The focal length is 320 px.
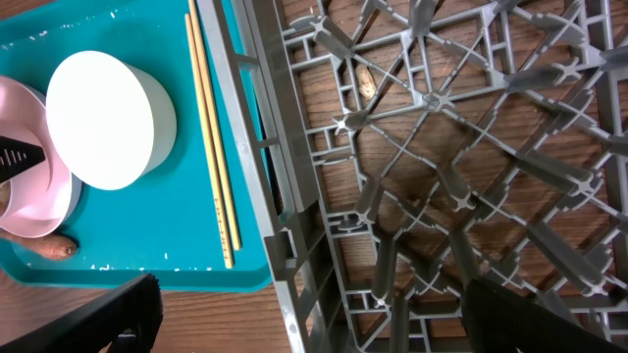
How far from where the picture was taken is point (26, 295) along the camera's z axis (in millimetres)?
443

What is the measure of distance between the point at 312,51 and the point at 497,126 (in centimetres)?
15.0

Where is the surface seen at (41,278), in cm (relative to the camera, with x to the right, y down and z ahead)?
(-34.4, 13.3, 40.2)

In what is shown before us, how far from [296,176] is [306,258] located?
5.9cm

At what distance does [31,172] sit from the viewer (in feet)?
1.17

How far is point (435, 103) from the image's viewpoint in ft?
0.74

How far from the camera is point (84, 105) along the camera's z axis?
293mm

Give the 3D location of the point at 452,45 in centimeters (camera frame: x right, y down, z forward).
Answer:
(9.6, -8.8, 21.5)

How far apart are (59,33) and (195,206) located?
23.3 cm

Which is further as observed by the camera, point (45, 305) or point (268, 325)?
point (45, 305)

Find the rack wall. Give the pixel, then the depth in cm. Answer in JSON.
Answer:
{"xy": [285, 226], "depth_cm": 20.5}

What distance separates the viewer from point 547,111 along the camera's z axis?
221 millimetres

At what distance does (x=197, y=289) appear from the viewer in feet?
1.08

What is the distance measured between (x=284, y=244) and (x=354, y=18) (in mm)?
176

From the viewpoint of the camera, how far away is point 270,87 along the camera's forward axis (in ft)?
0.71

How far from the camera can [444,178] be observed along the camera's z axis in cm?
21.9

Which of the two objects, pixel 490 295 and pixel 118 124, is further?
pixel 118 124

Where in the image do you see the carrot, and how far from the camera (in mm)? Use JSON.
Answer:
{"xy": [54, 248], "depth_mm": 366}

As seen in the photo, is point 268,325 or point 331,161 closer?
point 331,161

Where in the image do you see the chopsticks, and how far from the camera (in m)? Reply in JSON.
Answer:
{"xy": [212, 147], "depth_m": 0.298}
